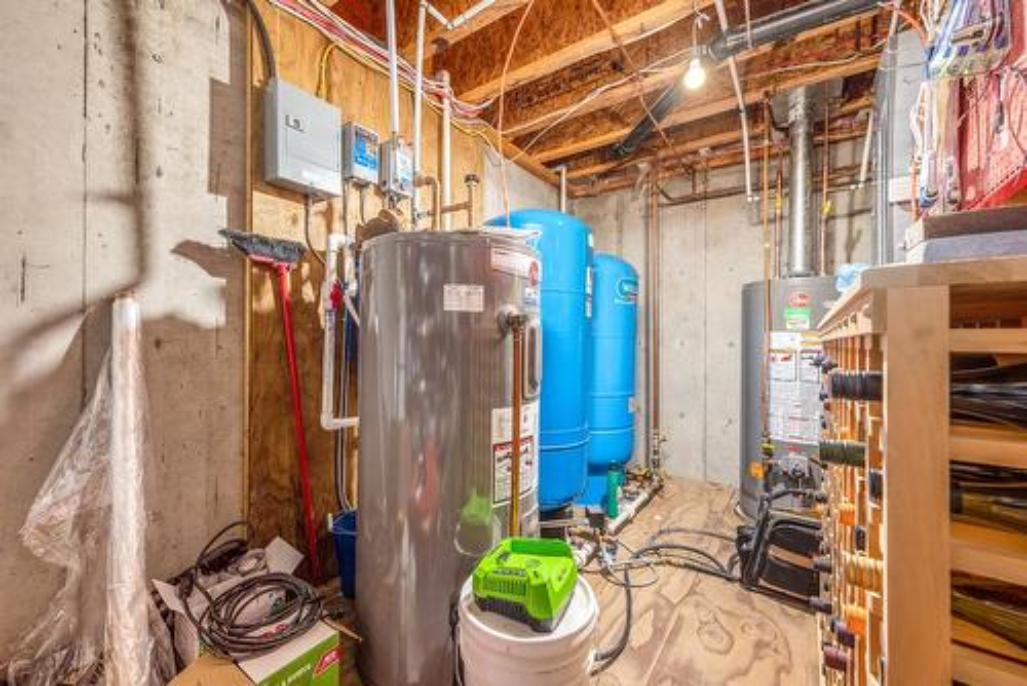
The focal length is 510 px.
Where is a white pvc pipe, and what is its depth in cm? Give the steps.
Pixel: (329, 339)
Edges: (331, 235), (331, 430)
Size in the image = 430 − 235 = 195 px
Physical size ≈ 65.6 cm
Depth = focal length × physical size / size in the image = 510 × 65.6 / 195 = 171.6 cm
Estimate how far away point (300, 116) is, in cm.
174.3
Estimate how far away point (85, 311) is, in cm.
138.9
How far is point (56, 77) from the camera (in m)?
1.344
